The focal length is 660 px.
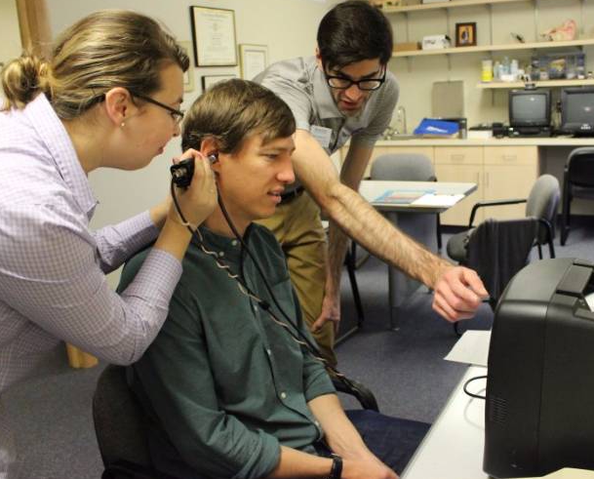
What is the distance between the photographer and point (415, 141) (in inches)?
227

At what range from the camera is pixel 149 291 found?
1.11 meters

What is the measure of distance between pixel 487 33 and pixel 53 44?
218 inches

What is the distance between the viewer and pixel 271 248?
1568 millimetres

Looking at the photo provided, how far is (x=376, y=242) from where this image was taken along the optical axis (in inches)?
65.1

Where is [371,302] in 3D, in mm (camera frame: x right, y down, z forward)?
(471, 402, 4207)

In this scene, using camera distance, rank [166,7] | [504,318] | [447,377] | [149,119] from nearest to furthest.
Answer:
[504,318] < [149,119] < [447,377] < [166,7]

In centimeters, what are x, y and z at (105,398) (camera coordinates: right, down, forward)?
(-36, 30, 123)

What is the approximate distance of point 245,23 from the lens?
15.5ft

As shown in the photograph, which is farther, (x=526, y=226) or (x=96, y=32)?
(x=526, y=226)

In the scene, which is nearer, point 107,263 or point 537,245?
point 107,263

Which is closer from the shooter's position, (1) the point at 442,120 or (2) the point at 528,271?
(2) the point at 528,271

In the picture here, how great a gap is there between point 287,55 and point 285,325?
13.6 feet

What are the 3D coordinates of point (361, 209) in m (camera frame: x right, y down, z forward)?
(0.17, -0.08, 1.73)

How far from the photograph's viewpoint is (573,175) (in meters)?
5.04

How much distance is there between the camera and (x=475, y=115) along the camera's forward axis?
620 centimetres

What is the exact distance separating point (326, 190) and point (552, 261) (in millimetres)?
795

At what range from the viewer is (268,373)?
4.58 ft

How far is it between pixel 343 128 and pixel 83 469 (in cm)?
158

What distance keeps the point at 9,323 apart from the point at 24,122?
12.4 inches

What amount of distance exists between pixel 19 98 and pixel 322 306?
59.1 inches

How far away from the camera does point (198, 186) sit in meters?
1.20

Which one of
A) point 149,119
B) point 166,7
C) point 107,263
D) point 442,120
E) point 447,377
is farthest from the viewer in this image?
point 442,120
